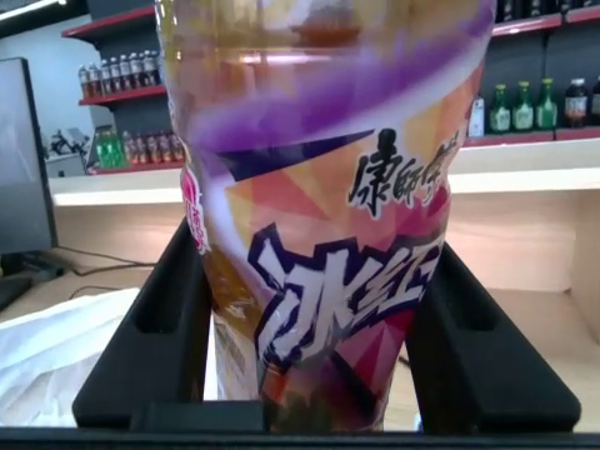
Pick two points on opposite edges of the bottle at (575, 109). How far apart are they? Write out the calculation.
True span ≈ 18.6 cm
Edges: (575, 79), (575, 128)
Span in pixels = 128 − 79 = 49 px
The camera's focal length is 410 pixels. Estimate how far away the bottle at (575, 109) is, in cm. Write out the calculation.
Distance = focal length × true span / span in pixels = 410 × 18.6 / 49 = 155.6 cm
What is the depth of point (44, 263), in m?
0.80
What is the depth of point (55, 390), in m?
0.45
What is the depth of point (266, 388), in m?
0.09
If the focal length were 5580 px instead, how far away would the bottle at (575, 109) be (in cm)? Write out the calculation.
Distance = focal length × true span / span in pixels = 5580 × 18.6 / 49 = 2118.1 cm
